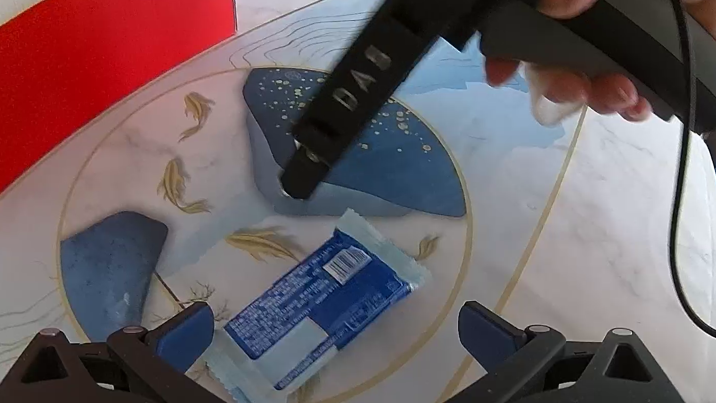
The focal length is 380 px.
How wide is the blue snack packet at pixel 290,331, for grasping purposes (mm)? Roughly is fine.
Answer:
39mm
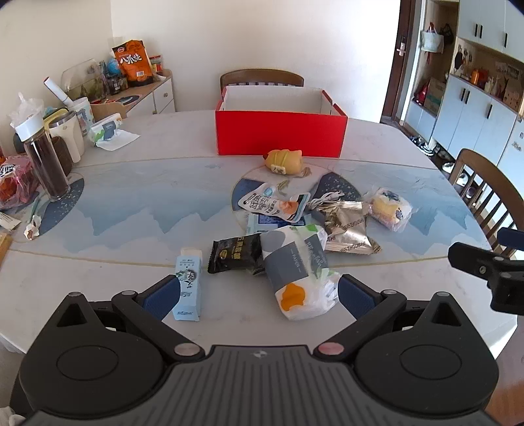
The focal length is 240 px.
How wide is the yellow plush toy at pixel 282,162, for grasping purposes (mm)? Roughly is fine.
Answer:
49mm
